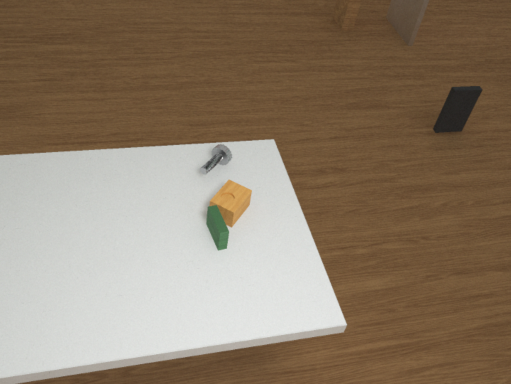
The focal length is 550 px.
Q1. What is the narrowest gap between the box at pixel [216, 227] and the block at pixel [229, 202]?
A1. Approximately 0.007 m.

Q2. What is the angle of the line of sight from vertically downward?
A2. Approximately 45°.

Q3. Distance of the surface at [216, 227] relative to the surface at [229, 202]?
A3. Approximately 0.078 m.

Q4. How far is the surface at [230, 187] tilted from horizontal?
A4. Approximately 0°.

